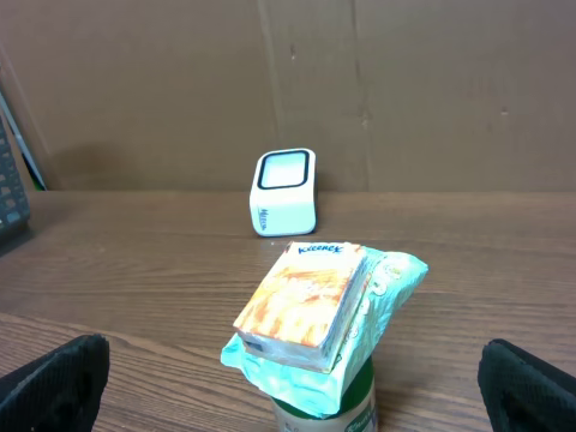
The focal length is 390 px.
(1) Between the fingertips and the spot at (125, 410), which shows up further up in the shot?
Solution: The fingertips.
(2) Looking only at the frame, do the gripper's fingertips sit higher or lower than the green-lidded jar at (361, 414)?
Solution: Higher.
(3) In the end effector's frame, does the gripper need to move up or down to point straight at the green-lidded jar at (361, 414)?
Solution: Down.
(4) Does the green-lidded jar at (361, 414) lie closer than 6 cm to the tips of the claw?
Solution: No.
